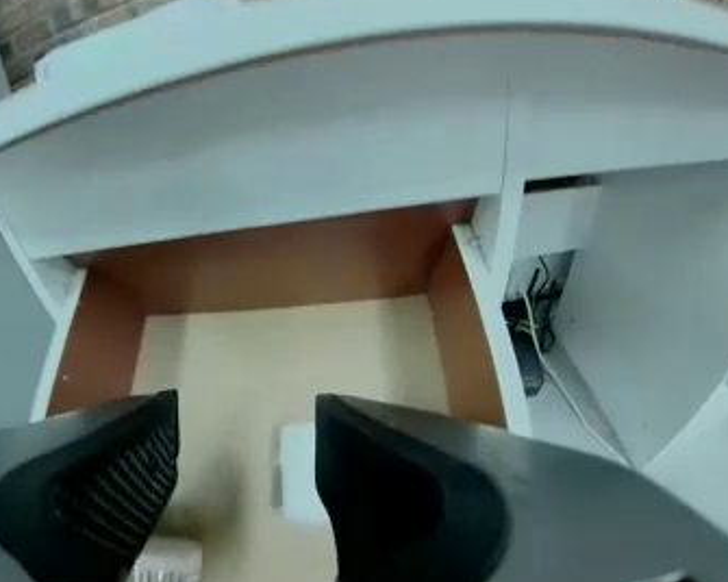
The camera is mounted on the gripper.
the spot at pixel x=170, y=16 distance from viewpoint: 15 centimeters
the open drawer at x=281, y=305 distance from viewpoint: 30 centimeters
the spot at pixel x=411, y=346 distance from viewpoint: 30 centimeters
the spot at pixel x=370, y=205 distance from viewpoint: 17 centimeters
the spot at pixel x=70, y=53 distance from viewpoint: 14 centimeters
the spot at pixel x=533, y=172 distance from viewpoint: 17 centimeters
